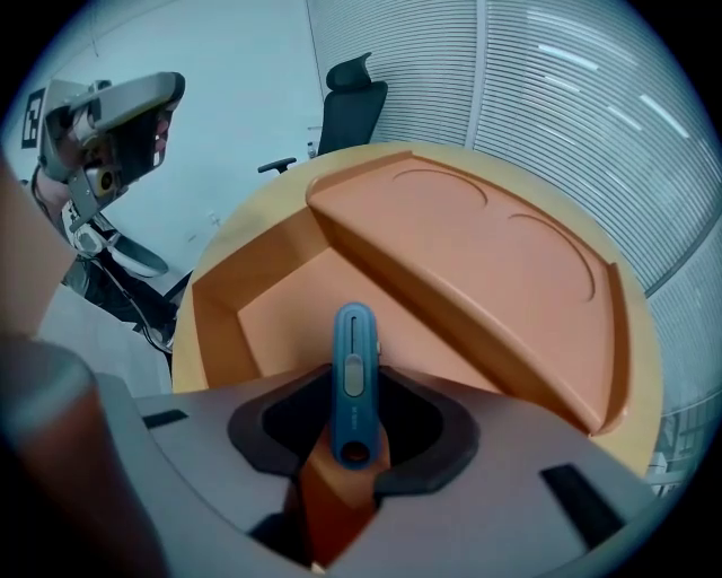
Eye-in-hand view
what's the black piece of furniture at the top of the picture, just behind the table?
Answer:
an office chair
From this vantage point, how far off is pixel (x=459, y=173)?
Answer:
14.4 centimeters.
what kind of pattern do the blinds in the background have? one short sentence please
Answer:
they have thin horizontal stripes from the narrow slats.
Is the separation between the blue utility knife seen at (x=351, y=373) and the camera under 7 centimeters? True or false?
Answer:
False.
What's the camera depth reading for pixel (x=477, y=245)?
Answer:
9.1 centimeters.
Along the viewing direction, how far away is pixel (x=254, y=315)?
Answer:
14.4 centimeters.
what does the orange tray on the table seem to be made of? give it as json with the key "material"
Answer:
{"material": "plastic"}
